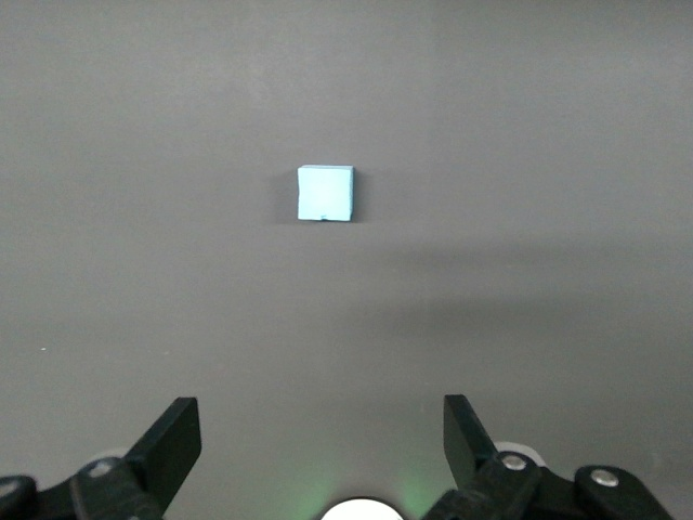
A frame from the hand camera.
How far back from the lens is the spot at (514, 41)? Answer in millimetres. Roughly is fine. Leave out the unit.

489

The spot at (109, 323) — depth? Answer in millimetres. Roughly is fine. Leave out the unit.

604

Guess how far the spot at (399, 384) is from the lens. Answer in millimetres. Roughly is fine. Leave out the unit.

615

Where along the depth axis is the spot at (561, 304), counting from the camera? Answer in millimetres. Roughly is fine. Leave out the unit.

575

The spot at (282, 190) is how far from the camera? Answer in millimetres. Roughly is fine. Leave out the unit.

546

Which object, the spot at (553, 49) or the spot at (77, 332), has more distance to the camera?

spot at (77, 332)

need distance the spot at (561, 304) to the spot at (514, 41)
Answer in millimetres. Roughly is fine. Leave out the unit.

343

